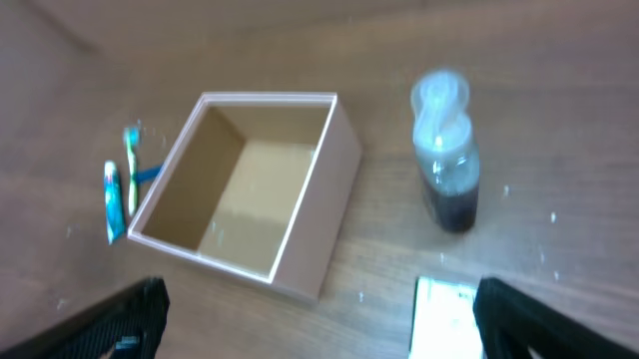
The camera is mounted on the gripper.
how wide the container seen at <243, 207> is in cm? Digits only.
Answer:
21.0
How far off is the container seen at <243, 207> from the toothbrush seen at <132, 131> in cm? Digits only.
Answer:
33.6
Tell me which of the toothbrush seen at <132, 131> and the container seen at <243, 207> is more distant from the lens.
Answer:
toothbrush
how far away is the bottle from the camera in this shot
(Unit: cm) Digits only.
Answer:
22.0
